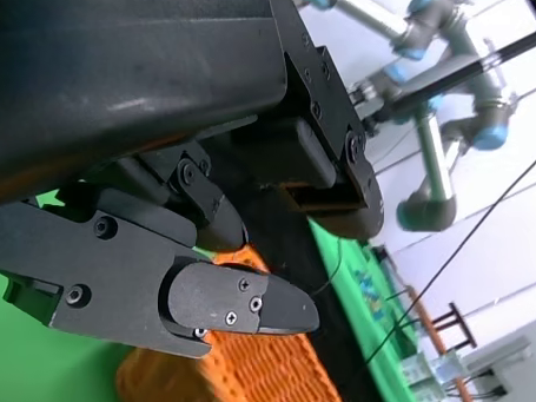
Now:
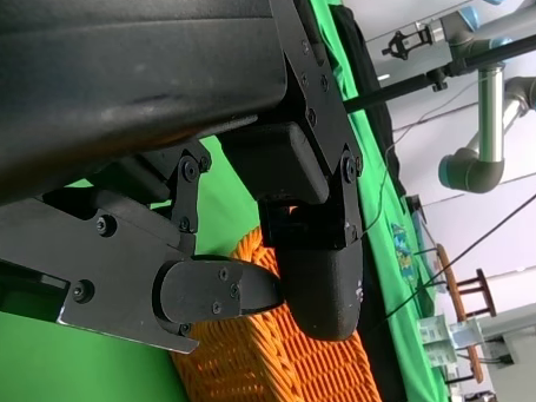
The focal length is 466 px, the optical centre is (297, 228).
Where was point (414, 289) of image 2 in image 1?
[389, 331]
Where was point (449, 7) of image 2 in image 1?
[377, 69]
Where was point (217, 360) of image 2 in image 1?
[168, 401]
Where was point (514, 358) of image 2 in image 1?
[506, 388]
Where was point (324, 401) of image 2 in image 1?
out of view
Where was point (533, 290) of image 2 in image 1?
[513, 319]
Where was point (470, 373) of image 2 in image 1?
out of view
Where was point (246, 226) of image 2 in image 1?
hidden
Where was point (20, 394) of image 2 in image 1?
out of view
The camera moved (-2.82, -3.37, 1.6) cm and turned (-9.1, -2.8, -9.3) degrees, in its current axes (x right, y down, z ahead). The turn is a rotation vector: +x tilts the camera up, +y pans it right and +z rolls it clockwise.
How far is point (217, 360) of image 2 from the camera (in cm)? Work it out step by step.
Match in image 1: (168, 401)
Lens distortion: small
Without the rotation = (168, 401) rotated by (9.1, 2.8, 9.3) degrees = (178, 300)
Disparity in y = 300 - 360 = -60 px
Pixels from centre = 300 - 228 = 72 px
Depth = (focal length · move down - pixels from centre · move ahead) / disparity = (466 · (-3.37) - 72 · 1.6) / (-60) = (-1570.42 - 115.2) / (-60) = -1685.62 / (-60) = 28.1 cm
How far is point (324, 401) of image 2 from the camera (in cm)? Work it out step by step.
Match in image 1: out of view, so can't triangulate
Depth by eye ≈ 44.5 cm
